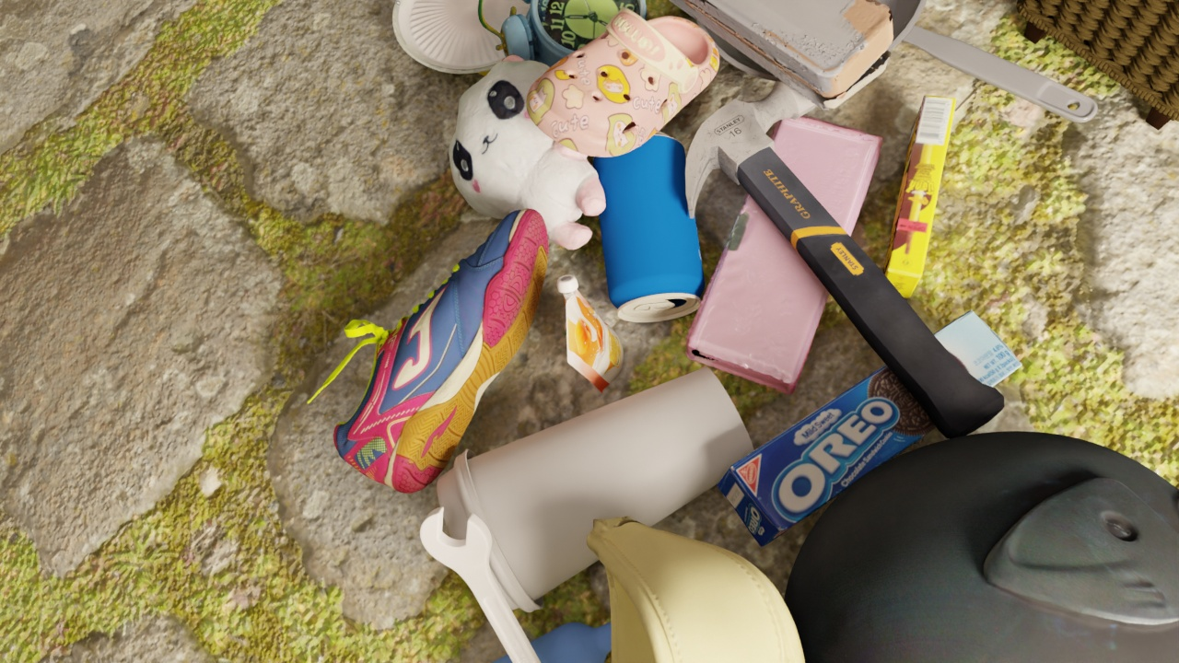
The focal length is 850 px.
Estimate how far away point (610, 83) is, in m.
0.62
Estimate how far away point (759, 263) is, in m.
0.66
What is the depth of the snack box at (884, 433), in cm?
60.6
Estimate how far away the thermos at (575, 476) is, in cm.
64.6
